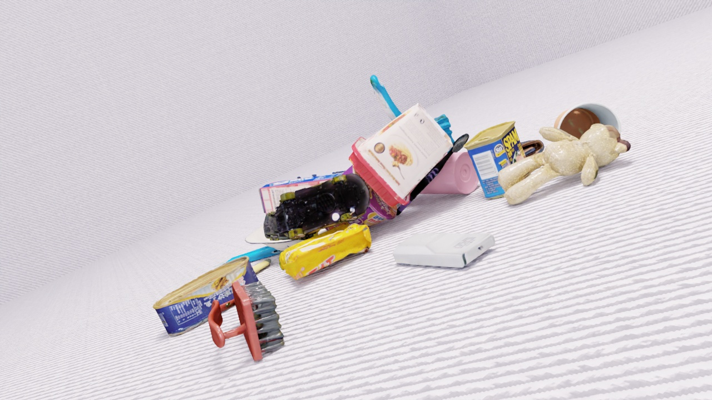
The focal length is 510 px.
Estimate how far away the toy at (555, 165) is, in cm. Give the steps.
Edge pixels: (498, 179), (629, 144)
True size across the view ≈ 16.9 cm
Apparent size = √((629 - 498)² + (179 - 144)²) = 136 px
Depth = focal length · true size / apparent size = 510 · 16.9 / 136 = 63.4 cm
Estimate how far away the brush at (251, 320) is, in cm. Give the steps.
Edge pixels: (257, 281), (256, 360)
True size across the view ≈ 8.7 cm
Apparent size = √((257 - 256)² + (360 - 281)²) = 79 px
Depth = focal length · true size / apparent size = 510 · 8.7 / 79 = 56.2 cm
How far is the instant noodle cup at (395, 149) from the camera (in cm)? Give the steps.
Edge pixels: (433, 119), (368, 185)
True size across the view ≈ 13.7 cm
Apparent size = √((433 - 368)² + (185 - 119)²) = 93 px
Depth = focal length · true size / apparent size = 510 · 13.7 / 93 = 75.1 cm
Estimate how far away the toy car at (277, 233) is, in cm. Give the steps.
Edge pixels: (265, 215), (311, 236)
True size across the view ≈ 8.1 cm
Apparent size = √((311 - 265)² + (236 - 215)²) = 51 px
Depth = focal length · true size / apparent size = 510 · 8.1 / 51 = 81.0 cm
